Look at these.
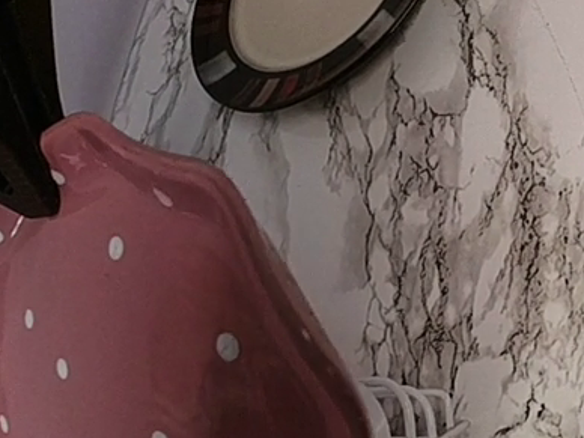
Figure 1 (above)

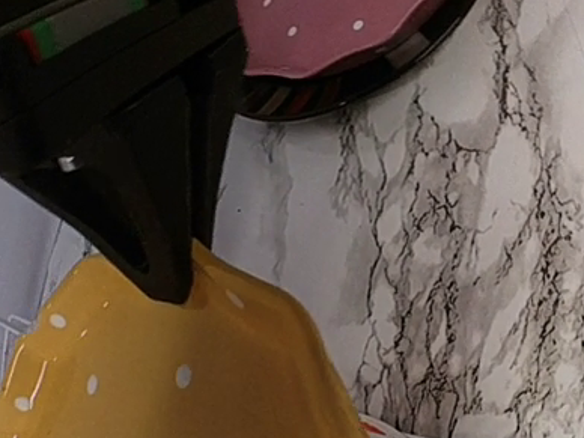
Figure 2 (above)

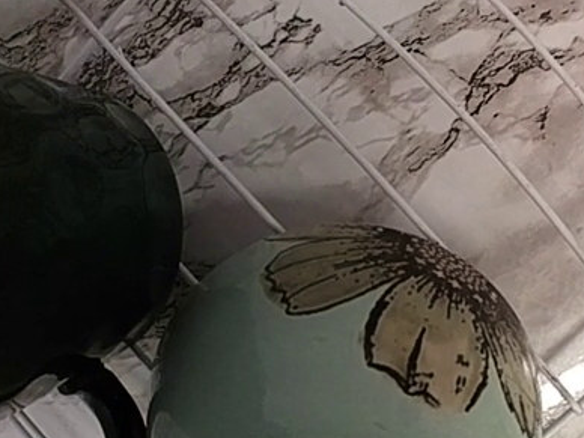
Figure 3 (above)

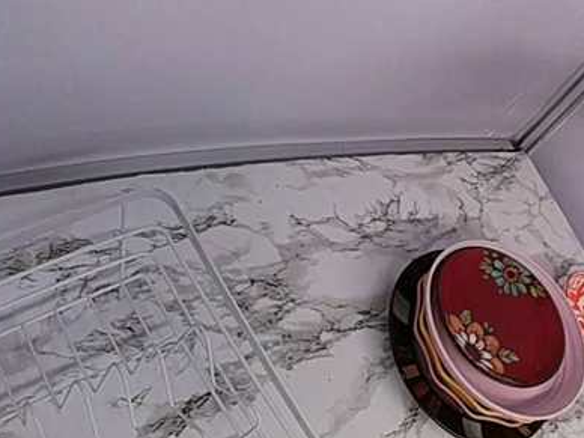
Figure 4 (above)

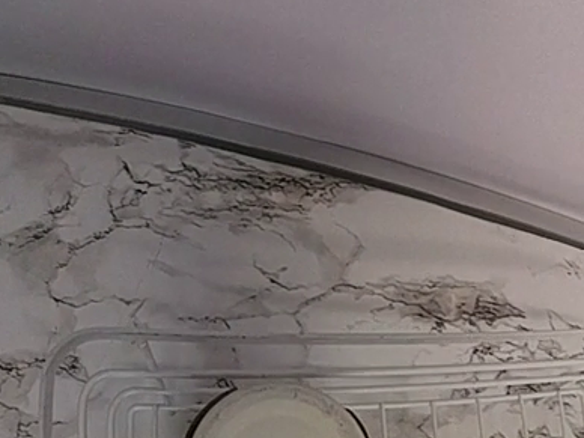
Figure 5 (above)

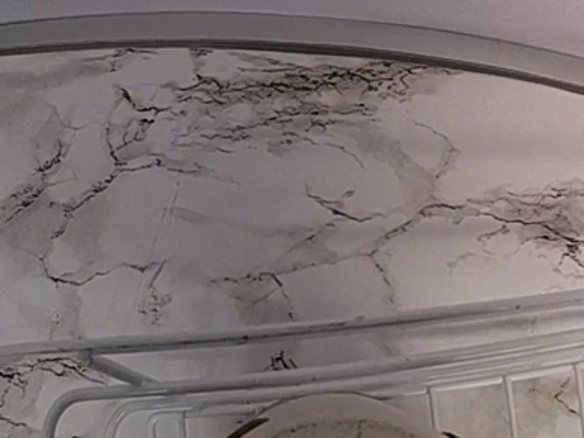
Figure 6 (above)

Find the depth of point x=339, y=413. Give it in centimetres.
8.9 cm
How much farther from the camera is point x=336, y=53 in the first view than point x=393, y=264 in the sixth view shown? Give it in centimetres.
8.8 cm
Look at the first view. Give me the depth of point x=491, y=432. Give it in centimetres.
21.4 cm
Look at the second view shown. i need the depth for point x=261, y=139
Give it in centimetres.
33.3 cm
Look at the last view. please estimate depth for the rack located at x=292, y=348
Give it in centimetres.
19.9 cm
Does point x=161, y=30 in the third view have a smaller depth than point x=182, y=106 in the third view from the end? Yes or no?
Yes
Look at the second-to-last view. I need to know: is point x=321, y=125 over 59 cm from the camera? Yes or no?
No
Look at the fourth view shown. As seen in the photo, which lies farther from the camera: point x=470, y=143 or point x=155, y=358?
Point x=470, y=143
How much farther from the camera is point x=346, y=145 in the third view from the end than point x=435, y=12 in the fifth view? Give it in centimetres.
36.8 cm
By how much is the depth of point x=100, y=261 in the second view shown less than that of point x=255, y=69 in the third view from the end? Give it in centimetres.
31.6 cm
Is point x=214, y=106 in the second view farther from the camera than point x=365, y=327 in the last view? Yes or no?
No
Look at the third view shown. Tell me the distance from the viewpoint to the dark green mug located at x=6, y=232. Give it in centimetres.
8.4 cm
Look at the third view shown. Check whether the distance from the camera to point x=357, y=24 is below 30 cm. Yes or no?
Yes
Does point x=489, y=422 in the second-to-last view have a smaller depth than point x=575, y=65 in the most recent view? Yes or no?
No
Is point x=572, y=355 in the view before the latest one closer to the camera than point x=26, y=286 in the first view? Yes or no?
No
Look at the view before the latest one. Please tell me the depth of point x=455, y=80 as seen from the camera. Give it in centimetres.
29.3 cm
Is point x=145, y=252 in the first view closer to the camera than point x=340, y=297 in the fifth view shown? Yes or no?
Yes
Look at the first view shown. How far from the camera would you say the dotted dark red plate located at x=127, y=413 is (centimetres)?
12.6 cm
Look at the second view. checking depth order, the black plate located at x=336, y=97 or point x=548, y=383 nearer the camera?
Point x=548, y=383
